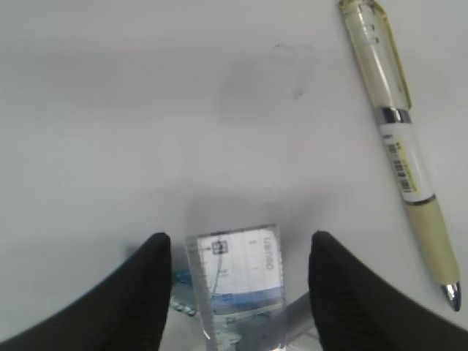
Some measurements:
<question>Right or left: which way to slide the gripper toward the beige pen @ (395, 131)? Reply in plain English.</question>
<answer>The beige pen @ (395, 131) is positioned to the gripper's right.</answer>
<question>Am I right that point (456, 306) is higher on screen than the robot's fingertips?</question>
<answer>No.</answer>
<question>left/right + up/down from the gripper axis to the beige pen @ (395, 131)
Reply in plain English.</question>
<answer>To line the gripper up with the beige pen @ (395, 131) in its own frame, it should move 58 mm right and 35 mm up.</answer>
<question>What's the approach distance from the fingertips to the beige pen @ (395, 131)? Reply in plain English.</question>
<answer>The approach-axis offset between the TCP and the beige pen @ (395, 131) is 31 mm.</answer>
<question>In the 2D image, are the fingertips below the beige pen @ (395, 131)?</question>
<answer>Yes.</answer>
